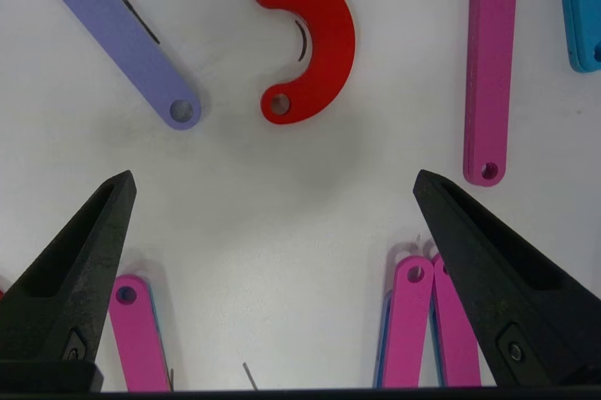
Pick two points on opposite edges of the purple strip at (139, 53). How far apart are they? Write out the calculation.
Real span ≈ 1.8 cm
Opposite edges: (121, 69), (154, 41)
Span in the image = √((154 − 121)² + (69 − 41)²) = 43 px
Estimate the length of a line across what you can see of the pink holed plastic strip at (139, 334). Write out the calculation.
Real span ≈ 2.1 cm
Opposite edges: (116, 340), (158, 330)
Span in the image = √((158 − 116)² + (340 − 330)²) = 43 px
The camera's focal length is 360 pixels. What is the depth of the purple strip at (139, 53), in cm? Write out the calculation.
Distance from the camera = focal length × real span / span in the image = 360 × 1.8 / 43 = 15.1 cm
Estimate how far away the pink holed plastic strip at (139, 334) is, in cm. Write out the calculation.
Distance from the camera = focal length × real span / span in the image = 360 × 2.1 / 43 = 17.6 cm
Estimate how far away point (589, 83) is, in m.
0.18
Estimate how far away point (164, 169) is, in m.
0.17
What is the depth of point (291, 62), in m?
0.17
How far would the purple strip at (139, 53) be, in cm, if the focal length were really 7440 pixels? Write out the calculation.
Distance from the camera = focal length × real span / span in the image = 7440 × 1.8 / 43 = 311.4 cm
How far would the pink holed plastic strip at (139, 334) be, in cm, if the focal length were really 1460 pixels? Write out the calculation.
Distance from the camera = focal length × real span / span in the image = 1460 × 2.1 / 43 = 71.3 cm
